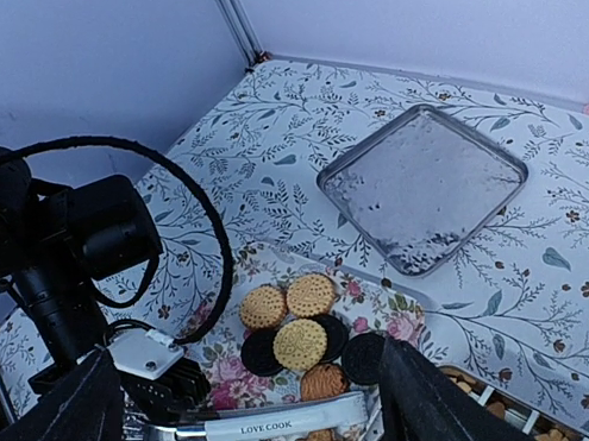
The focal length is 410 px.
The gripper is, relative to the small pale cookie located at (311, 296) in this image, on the left.
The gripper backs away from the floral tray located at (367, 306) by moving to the left.
